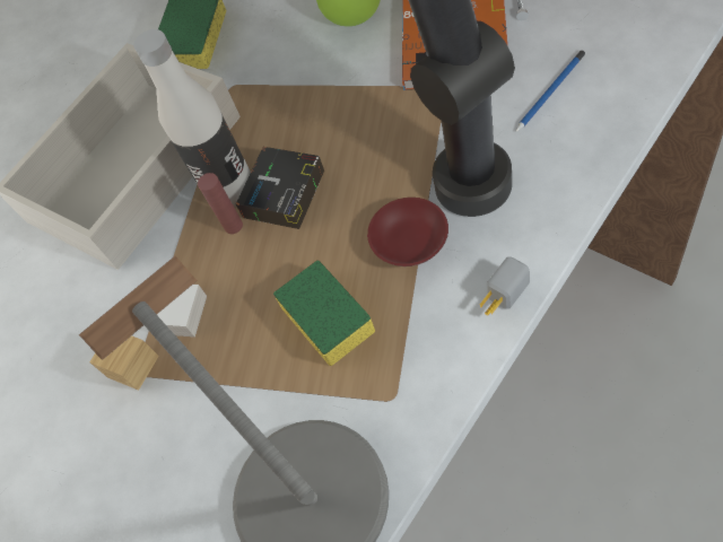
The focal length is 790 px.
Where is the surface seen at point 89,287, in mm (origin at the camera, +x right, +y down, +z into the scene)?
(-305, 18, 895)

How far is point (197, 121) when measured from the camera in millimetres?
792

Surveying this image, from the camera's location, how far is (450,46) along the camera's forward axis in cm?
67.2

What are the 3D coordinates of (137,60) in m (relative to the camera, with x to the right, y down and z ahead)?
(-0.279, -0.262, 0.990)

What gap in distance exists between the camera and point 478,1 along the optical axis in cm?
98.4

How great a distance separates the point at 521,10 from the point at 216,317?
0.522 metres

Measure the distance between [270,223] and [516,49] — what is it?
0.367m

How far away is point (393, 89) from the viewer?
37.73 inches

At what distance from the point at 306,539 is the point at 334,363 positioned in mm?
173

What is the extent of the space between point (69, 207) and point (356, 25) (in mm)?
422

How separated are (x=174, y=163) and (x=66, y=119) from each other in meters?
0.148

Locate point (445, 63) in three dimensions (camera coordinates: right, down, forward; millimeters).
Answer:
(73, -179, 686)

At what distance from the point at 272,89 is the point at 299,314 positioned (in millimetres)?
344

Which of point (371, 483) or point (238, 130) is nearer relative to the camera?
point (371, 483)

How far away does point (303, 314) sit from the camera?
78.6 centimetres

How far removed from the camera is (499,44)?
27.33 inches

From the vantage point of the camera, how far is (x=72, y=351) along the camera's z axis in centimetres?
85.6

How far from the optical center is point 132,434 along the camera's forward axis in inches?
31.28

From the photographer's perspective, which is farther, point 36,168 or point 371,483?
point 36,168

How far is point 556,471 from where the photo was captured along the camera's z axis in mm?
1523
